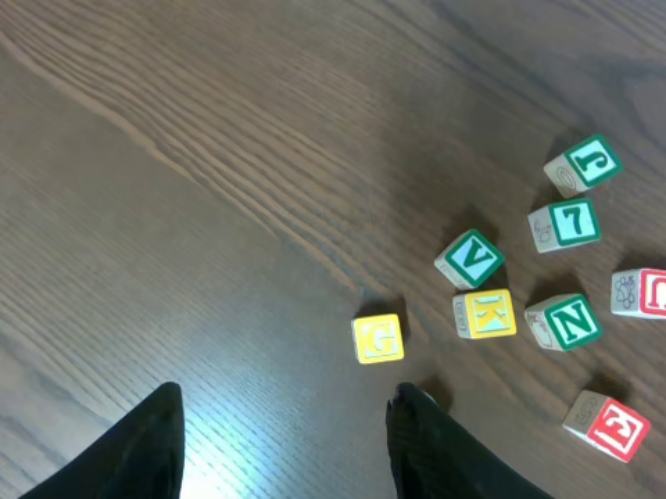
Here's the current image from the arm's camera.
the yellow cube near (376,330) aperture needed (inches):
1.2
